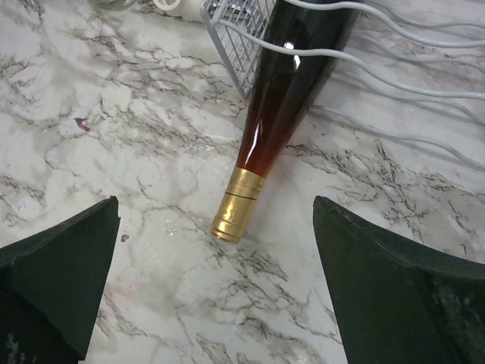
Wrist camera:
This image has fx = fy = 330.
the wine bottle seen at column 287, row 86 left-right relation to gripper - Right
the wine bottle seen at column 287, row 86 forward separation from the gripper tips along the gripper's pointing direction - 0.147 metres
